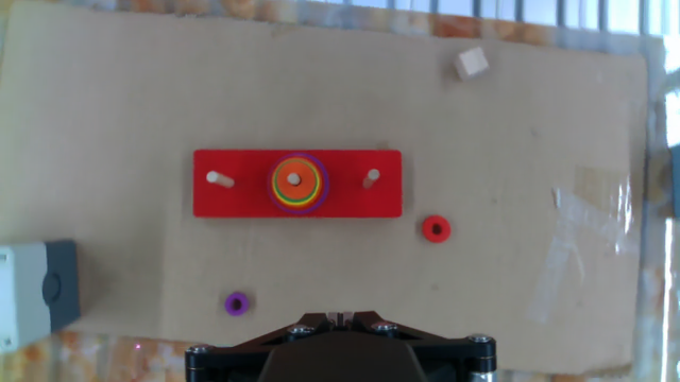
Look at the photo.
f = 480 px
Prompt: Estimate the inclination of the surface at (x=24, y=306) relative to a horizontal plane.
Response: 86 deg

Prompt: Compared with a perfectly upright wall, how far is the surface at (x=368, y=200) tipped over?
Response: 87 deg

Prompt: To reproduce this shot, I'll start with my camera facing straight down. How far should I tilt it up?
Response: 4 deg

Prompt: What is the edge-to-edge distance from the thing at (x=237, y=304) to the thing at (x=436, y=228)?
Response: 163 millimetres

